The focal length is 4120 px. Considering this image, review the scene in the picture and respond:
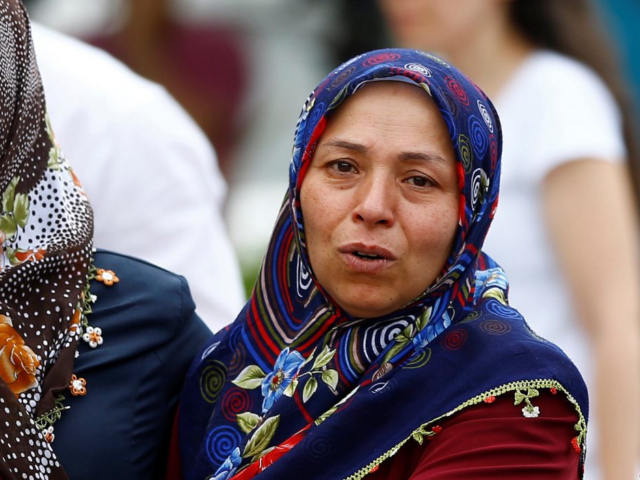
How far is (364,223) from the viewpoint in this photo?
5544 mm

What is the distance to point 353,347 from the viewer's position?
5647 millimetres

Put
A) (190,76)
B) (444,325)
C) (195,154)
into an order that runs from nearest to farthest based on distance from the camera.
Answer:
1. (444,325)
2. (195,154)
3. (190,76)

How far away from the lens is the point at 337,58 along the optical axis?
1442cm

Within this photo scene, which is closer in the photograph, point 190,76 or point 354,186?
point 354,186

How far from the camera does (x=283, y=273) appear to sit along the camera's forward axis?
591cm

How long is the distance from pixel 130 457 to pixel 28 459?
0.82 feet

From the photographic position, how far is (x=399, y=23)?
9531 millimetres

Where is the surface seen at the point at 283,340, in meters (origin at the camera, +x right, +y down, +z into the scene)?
(-0.05, 0.14, 5.80)

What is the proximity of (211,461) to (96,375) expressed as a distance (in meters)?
0.24

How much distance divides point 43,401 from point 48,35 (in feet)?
6.82

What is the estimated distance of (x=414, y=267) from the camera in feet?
18.3

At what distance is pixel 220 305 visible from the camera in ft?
23.9

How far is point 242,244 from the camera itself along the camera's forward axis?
1888 cm

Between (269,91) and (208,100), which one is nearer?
(208,100)

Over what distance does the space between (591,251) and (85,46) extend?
1447mm

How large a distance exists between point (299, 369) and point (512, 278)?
3.11 m

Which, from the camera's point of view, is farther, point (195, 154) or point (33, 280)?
point (195, 154)

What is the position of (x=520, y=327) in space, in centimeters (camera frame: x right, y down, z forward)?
(28, 12, 571)

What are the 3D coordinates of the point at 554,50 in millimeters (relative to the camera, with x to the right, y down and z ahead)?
(536, -433, 9429)

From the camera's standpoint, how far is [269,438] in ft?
18.5

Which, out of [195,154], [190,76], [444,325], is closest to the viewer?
[444,325]

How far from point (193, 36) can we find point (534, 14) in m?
6.60
